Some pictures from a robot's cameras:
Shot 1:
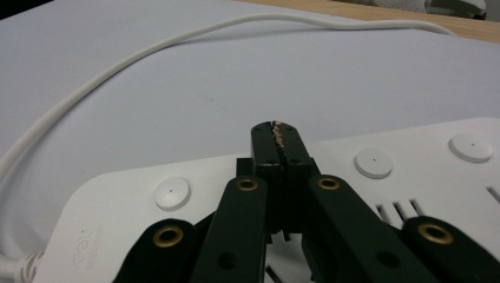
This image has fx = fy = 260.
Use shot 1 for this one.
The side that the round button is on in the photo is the right.
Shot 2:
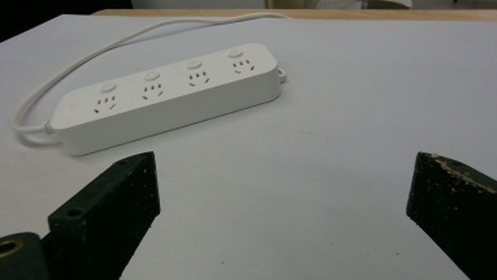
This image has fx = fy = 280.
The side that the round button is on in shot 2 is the left.
